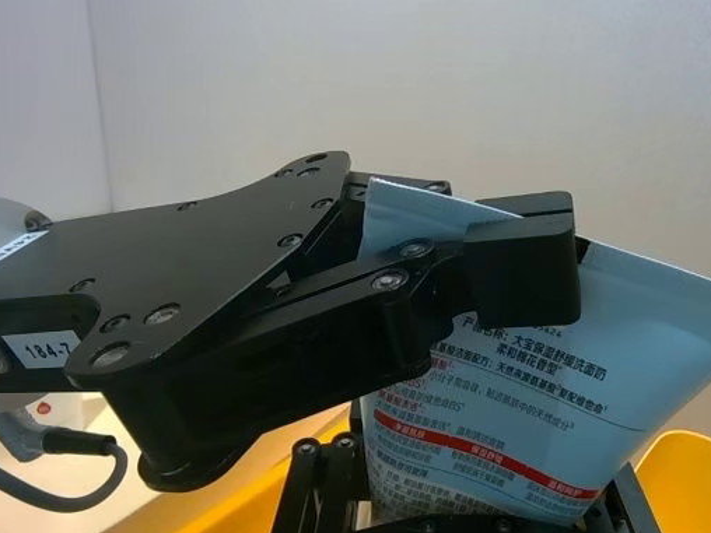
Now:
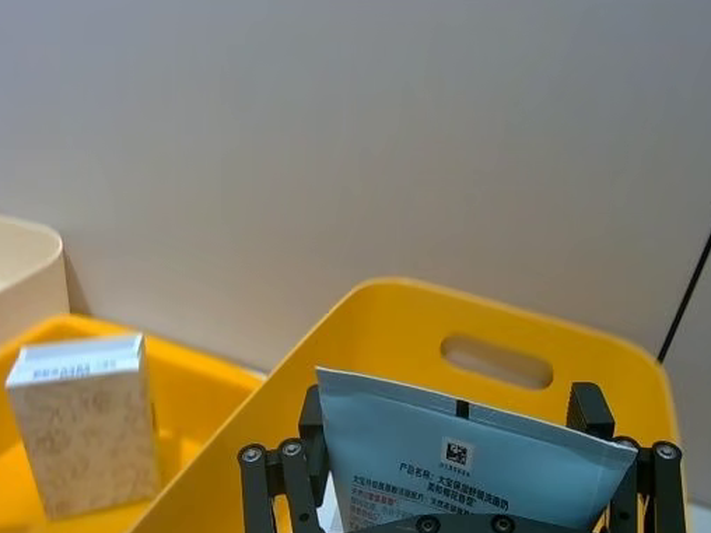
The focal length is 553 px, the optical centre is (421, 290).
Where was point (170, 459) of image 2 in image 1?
out of view
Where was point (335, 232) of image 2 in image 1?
hidden
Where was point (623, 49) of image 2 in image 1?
out of view
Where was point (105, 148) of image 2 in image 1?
hidden
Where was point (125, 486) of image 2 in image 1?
out of view
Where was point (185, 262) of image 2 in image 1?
hidden
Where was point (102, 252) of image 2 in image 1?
hidden
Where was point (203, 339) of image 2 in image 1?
hidden
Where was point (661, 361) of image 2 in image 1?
out of view
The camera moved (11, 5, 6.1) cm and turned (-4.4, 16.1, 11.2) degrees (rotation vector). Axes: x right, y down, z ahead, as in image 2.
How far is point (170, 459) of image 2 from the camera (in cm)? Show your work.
Same point in image 1: out of view, so can't triangulate
Depth by eye ≈ 36.3 cm
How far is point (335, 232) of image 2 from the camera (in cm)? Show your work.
Same point in image 1: hidden, so can't triangulate
Depth by eye ≈ 37.6 cm
